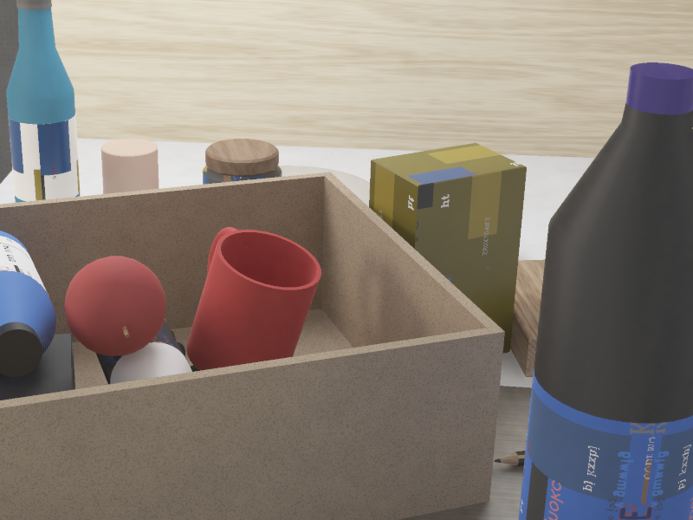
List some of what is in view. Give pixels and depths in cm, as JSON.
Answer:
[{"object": "bottle", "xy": [41, 112], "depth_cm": 110.2}]

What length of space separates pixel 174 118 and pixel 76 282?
69.9 centimetres

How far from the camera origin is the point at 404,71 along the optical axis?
140.0 cm

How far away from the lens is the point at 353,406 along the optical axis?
71.9 centimetres

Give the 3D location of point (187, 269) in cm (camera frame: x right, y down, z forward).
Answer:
(-12.5, 0.8, 97.3)

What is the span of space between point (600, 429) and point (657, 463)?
0.032 metres

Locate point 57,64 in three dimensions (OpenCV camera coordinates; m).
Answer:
(-0.259, -0.175, 1.107)

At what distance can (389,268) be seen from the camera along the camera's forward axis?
0.878 metres

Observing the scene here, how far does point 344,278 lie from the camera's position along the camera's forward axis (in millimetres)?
969

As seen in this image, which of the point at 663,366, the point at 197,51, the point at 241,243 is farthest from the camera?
the point at 197,51

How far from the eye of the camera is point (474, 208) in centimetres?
90.2

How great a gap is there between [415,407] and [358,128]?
73.3 cm

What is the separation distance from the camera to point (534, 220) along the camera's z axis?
1.243 m

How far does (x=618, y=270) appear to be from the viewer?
21.64 inches

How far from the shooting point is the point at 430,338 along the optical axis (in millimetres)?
727

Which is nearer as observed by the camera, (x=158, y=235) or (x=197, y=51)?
(x=158, y=235)

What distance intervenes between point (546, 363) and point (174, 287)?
0.444 m

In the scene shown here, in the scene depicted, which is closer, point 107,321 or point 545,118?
point 107,321
